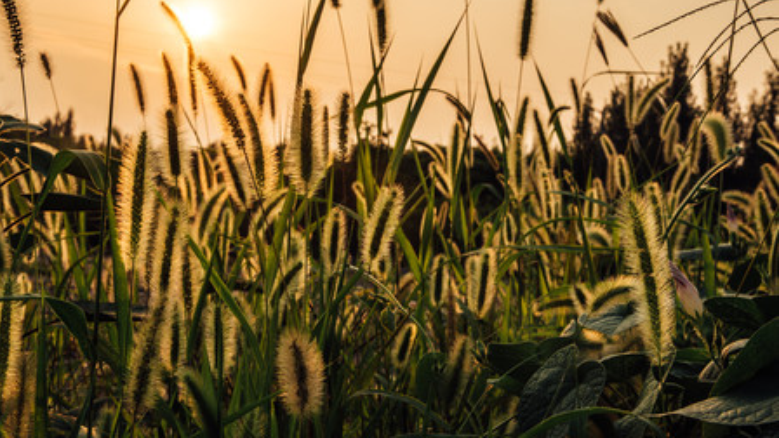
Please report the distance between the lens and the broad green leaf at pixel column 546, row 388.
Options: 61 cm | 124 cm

61 cm

